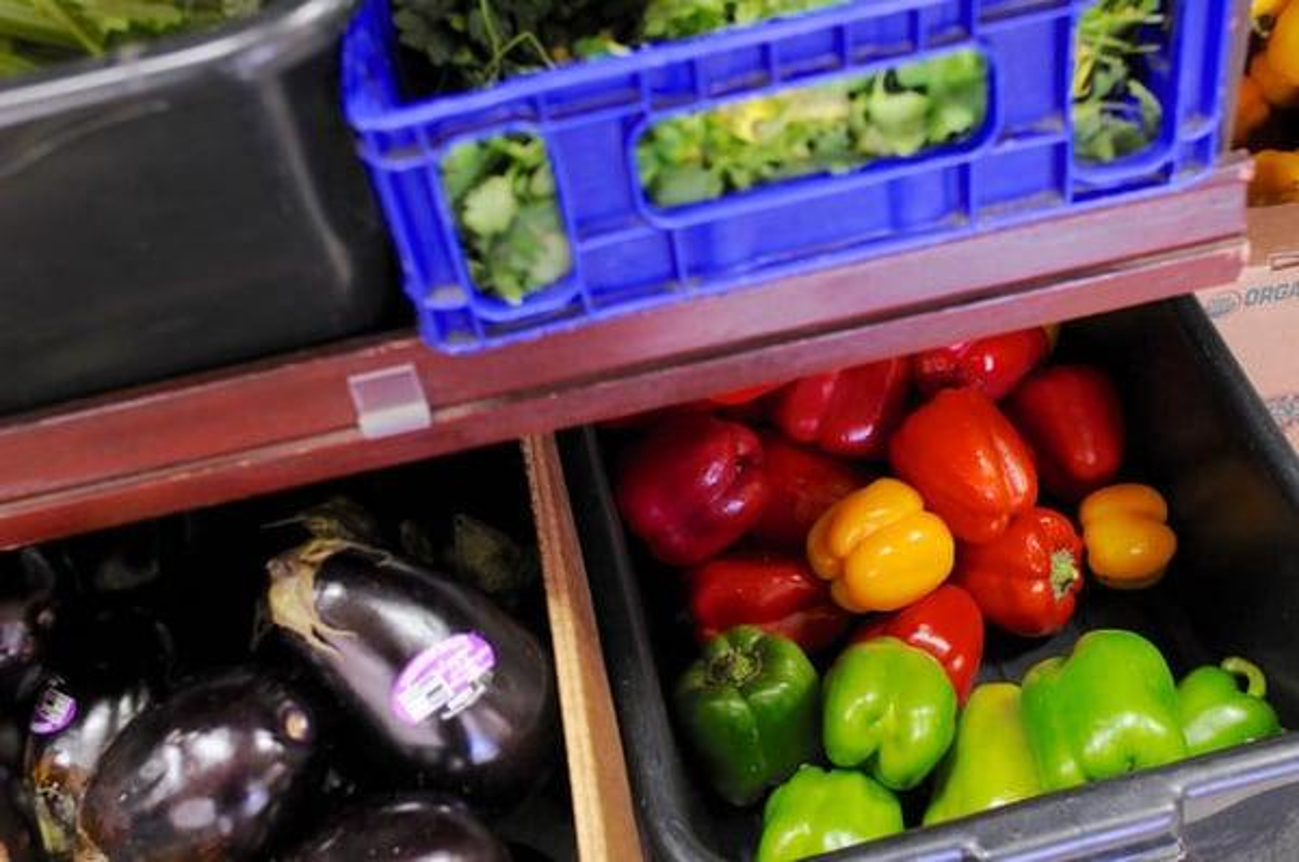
### What gripper opening do I need for the eggplant at (x=421, y=670)?
Approximately 0.10 m

### Before I go further, how long is the red bell pepper at (x=765, y=598)?
Approximately 0.10 m

### To grasp the green bell pepper at (x=750, y=711), what opening width is needed?
Approximately 0.08 m

